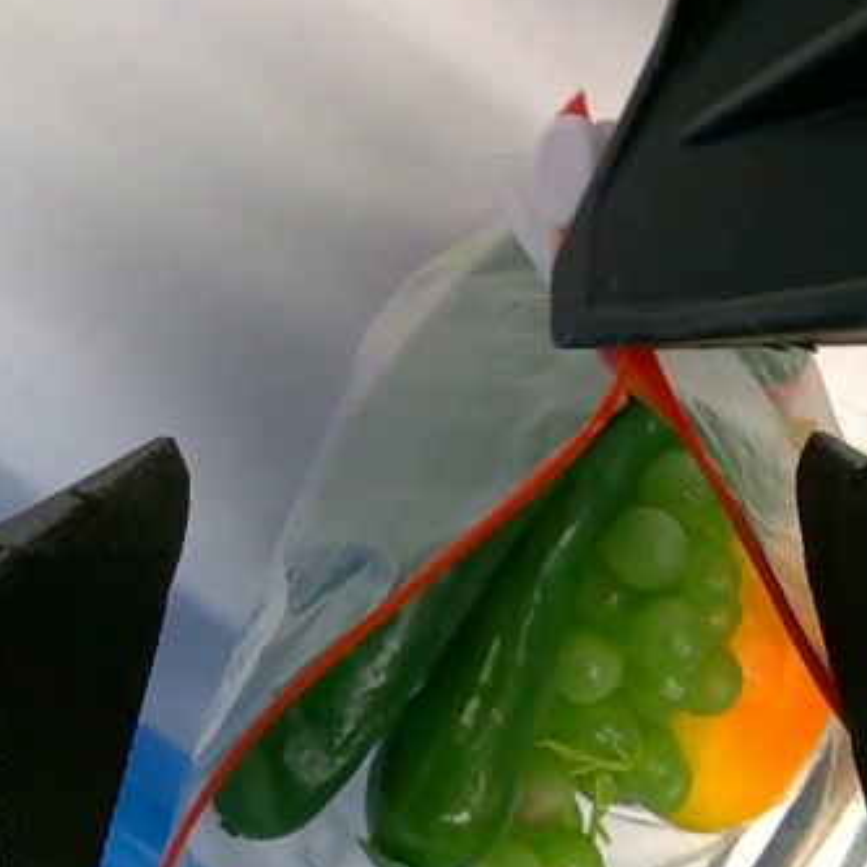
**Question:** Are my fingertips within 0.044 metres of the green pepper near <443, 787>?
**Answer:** no

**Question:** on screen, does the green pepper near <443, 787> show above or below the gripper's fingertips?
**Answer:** below

